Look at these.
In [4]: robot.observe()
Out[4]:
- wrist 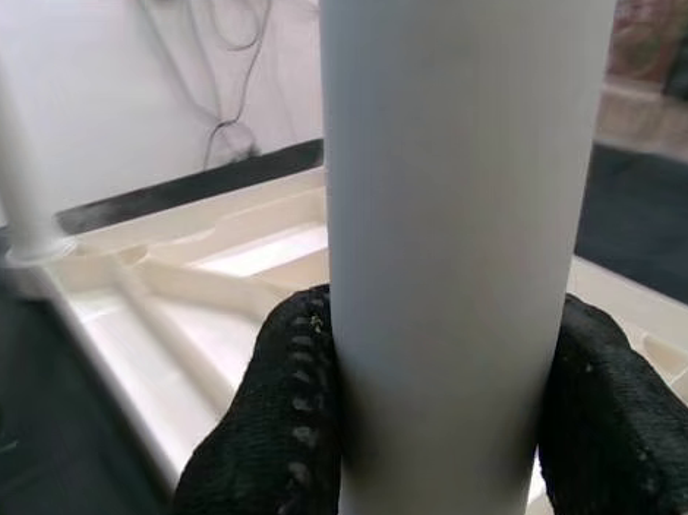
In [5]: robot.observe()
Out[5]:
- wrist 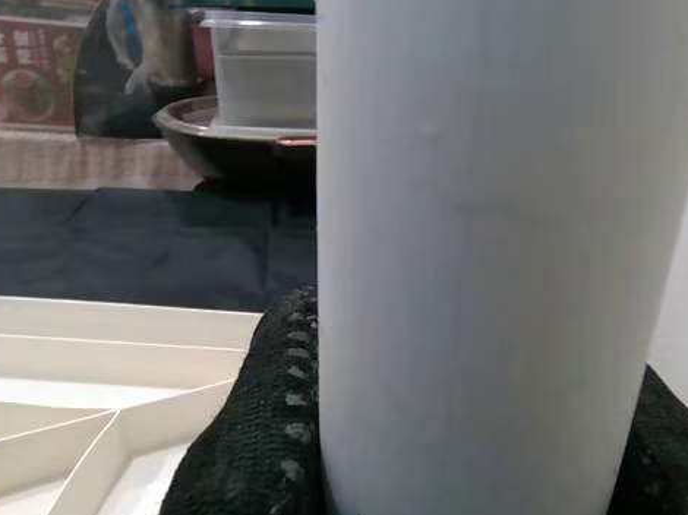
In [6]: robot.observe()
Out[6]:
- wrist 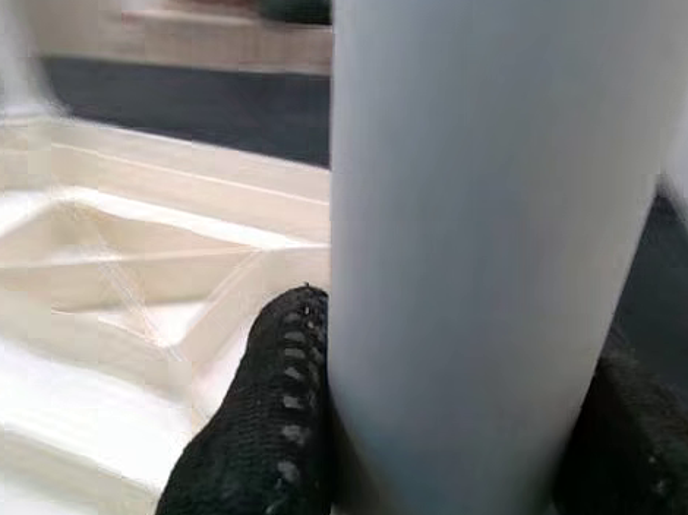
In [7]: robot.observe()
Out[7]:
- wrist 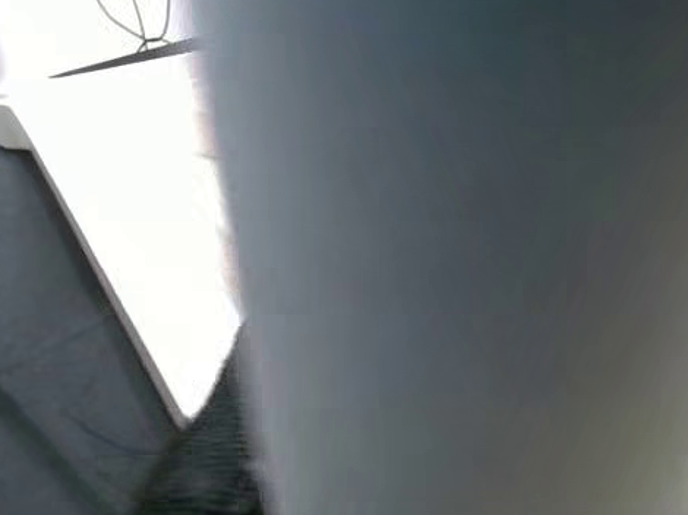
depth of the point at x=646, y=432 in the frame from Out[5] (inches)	2.4
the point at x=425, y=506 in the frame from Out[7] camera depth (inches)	2.5
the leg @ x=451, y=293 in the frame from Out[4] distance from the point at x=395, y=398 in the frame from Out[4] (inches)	0.7
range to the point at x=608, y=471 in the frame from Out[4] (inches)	2.5
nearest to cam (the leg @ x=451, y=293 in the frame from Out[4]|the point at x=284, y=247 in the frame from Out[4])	leg @ x=451, y=293 in the frame from Out[4]
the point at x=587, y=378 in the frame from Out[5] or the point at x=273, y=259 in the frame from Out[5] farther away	point at x=273, y=259 in the frame from Out[5]
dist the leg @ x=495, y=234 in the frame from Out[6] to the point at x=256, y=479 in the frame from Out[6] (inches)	1.3
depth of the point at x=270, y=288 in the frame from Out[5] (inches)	18.7
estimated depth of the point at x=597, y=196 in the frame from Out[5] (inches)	2.2
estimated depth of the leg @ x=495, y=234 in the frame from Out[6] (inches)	2.1
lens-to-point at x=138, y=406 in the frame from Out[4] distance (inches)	13.3
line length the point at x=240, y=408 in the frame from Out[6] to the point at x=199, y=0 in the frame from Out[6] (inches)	37.2
